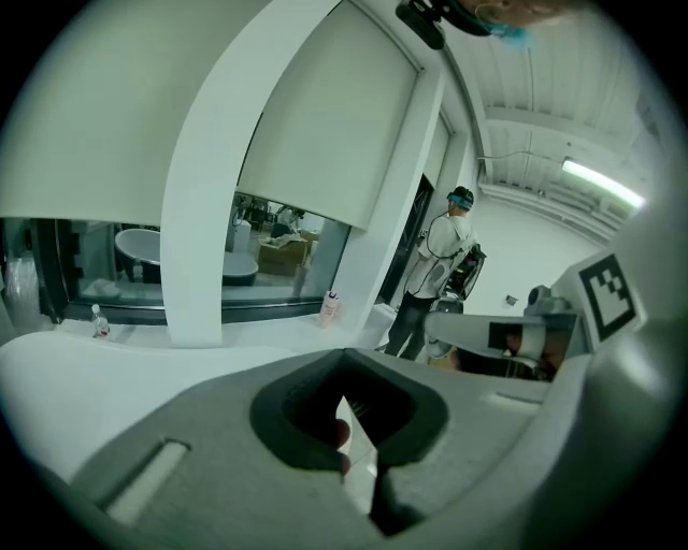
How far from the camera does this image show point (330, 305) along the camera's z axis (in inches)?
39.95

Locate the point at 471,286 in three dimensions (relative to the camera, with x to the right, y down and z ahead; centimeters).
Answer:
(90.1, 10.0, 97.9)

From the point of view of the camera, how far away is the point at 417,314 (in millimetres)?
1150

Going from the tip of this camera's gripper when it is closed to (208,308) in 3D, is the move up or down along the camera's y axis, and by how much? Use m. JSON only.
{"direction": "down", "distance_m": 0.080}

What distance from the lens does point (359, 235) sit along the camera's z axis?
110.8cm

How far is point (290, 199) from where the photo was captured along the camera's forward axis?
671 millimetres

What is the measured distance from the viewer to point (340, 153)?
2.331 ft

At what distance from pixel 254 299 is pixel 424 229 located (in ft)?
5.571

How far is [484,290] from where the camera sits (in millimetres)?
2196

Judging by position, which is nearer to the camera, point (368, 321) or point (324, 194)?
point (324, 194)

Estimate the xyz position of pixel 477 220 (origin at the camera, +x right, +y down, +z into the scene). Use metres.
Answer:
(2.273, -0.883, 2.241)

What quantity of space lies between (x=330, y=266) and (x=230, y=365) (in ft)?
3.106

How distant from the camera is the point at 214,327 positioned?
514 millimetres

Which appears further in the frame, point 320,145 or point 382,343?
point 382,343

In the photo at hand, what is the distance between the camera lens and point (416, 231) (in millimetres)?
1638

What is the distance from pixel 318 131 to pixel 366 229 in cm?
63.0

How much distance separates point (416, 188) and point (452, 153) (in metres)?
1.092

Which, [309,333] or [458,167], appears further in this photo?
[458,167]

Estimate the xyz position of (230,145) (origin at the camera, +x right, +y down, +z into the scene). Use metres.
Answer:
(-0.331, -0.369, 0.339)

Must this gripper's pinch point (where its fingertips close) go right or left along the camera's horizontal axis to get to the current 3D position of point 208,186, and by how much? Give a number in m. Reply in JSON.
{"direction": "left", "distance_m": 0.401}

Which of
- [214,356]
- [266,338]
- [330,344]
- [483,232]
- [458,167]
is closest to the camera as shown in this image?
[214,356]

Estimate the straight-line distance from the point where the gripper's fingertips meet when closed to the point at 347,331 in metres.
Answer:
1.097

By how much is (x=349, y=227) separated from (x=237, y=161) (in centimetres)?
92.0

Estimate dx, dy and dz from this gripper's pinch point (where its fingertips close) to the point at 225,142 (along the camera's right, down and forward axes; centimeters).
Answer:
(-35.1, -42.8, 21.5)

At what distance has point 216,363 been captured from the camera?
508 mm

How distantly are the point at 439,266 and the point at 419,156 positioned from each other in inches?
28.09

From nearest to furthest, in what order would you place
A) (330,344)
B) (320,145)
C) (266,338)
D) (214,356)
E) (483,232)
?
(214,356), (320,145), (266,338), (330,344), (483,232)
